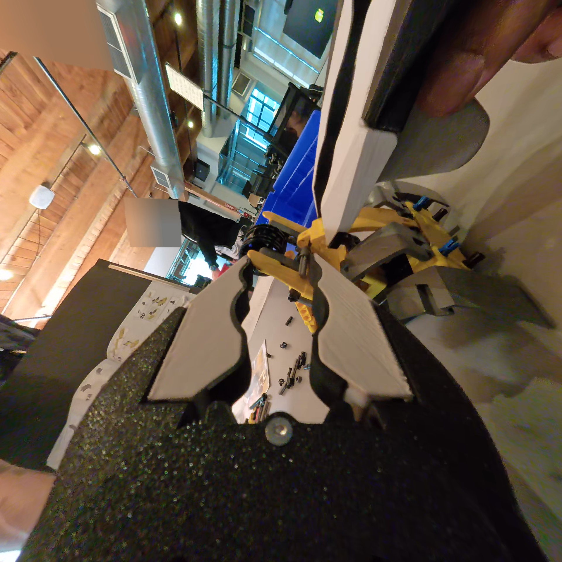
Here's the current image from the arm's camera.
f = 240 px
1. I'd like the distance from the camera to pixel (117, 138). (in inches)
Pixel (117, 138) sits about 158.7 inches away.
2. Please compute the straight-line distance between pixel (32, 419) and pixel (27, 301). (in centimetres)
roughly 464.3 centimetres
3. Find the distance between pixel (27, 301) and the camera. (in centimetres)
Its depth is about 359.0 centimetres.
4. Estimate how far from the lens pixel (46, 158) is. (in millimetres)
Depth: 2756 millimetres.
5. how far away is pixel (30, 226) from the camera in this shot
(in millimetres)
Roughly 3312 millimetres from the viewpoint.
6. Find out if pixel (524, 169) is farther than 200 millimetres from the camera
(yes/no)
no
